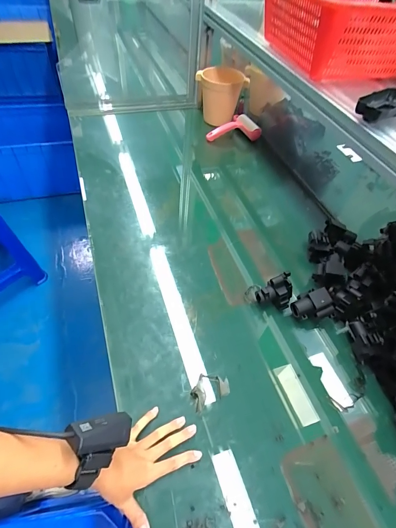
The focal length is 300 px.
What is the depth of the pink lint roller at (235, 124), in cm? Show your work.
Opposite edges: (206, 135), (261, 134)
Real size ~ 18.1 cm
Apparent size = sqrt((261 - 206)**2 + (135 - 134)**2) = 55 px
Depth = focal length * real size / apparent size = 300 * 18.1 / 55 = 98.7 cm
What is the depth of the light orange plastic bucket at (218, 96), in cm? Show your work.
Opposite edges: (220, 66), (220, 126)
Real size ~ 20.3 cm
Apparent size = 126 - 66 = 60 px
Depth = focal length * real size / apparent size = 300 * 20.3 / 60 = 101.5 cm
